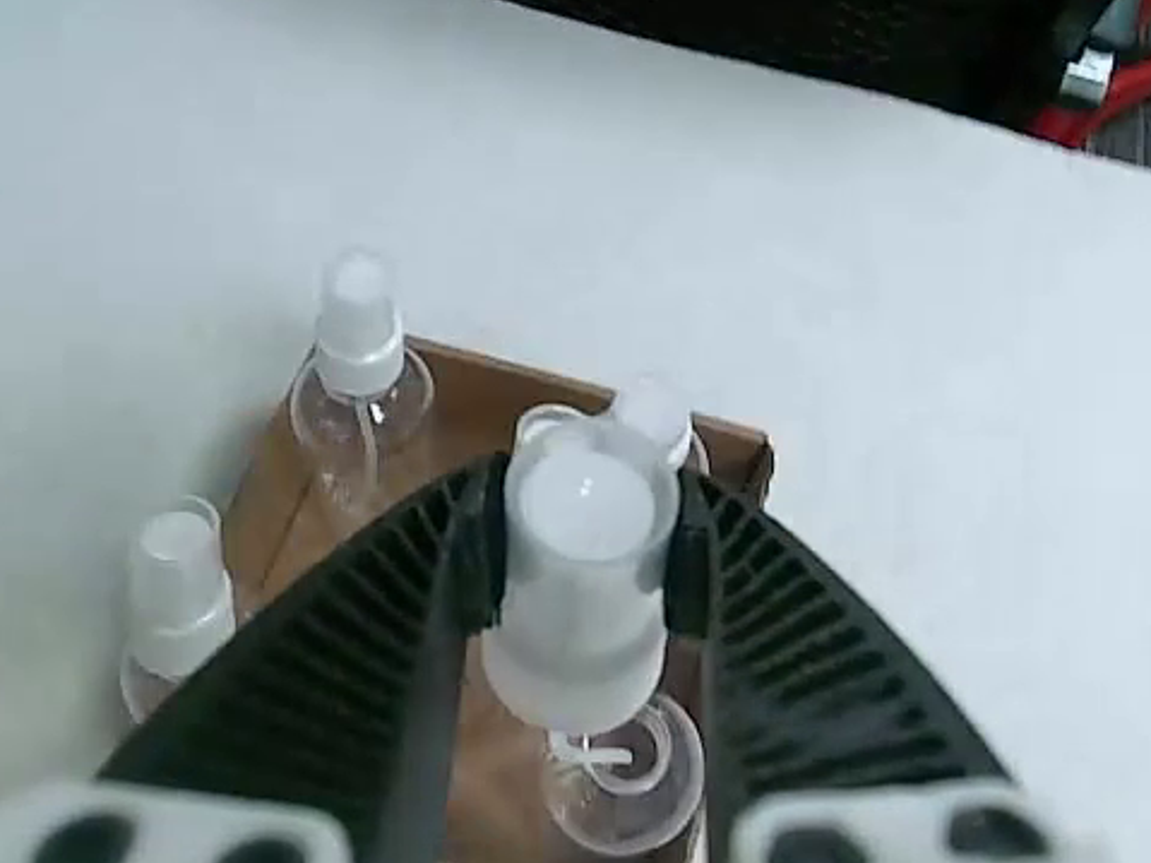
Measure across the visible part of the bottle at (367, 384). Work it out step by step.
Actual span ≈ 3.8 cm
Edges: (303, 366), (430, 402)
Apparent span = √((430 - 303)² + (402 - 366)²) = 132 px
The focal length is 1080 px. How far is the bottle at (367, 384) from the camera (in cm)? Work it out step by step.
Depth = focal length · actual span / apparent span = 1080 · 3.8 / 132 = 31.1 cm
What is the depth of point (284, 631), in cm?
10.2
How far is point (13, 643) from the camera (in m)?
0.360
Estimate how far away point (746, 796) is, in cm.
8.4
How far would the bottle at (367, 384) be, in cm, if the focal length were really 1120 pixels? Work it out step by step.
Depth = focal length · actual span / apparent span = 1120 · 3.8 / 132 = 32.2 cm
